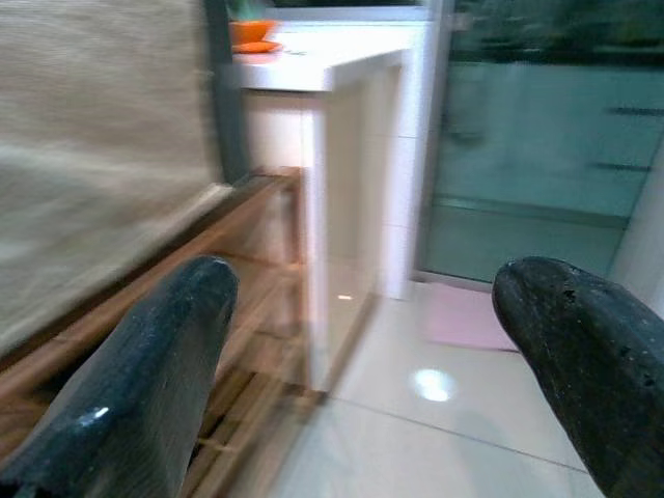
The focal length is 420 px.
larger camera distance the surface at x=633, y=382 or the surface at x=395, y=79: surface at x=395, y=79
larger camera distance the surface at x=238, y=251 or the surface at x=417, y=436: surface at x=417, y=436
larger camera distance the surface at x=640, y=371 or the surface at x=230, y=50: surface at x=230, y=50
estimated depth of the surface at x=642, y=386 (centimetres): 6
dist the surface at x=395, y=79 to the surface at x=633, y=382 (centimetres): 108
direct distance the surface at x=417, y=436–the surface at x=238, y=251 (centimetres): 61
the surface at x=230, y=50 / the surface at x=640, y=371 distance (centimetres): 56
